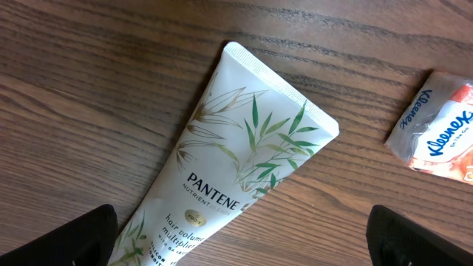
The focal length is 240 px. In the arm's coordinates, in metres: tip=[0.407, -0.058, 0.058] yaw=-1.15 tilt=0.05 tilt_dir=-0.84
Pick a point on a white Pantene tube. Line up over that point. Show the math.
White Pantene tube: at (256, 130)
Going straight down, the gripper lands at: (232, 171)
Error right in the picture ≈ 0.013 m
Error up in the picture ≈ 0.018 m
Picture right, in the arm's axes = (cos(yaw), sin(yaw)) = (cos(-1.15), sin(-1.15)) = (0.408, -0.913)
Picture up, in the arm's axes = (-sin(yaw), cos(yaw)) = (0.913, 0.408)
Move = error right · picture right + error up · picture up = 0.013 · (0.408, -0.913) + 0.018 · (0.913, 0.408) = (0.022, -0.005) m
New position = tip + move = (0.407, -0.058) + (0.022, -0.005) = (0.429, -0.063) m
Distance to move = √(0.022² + (-0.005)²) = 0.023 m
Lined up before the move (within 0.02 m)? 0.023 ≥ 0.02, so no
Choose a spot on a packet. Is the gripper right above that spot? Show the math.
Packet: at (429, 140)
Going straight down, the gripper lands at: (232, 171)
Error right in the picture ≈ 0.107 m
Error up in the picture ≈ 0.014 m
Picture right, in the arm's axes = (cos(yaw), sin(yaw)) = (cos(-1.15), sin(-1.15)) = (0.408, -0.913)
Picture up, in the arm's axes = (-sin(yaw), cos(yaw)) = (0.913, 0.408)
Move = error right · picture right + error up · picture up = 0.107 · (0.408, -0.913) + 0.014 · (0.913, 0.408) = (0.056, -0.092) m
New position = tip + move = (0.407, -0.058) + (0.056, -0.092) = (0.463, -0.150) m
Distance to move = √(0.056² + (-0.092)²) = 0.108 m
Lined up (within 0.02 m)? 0.108 ≥ 0.02, so no
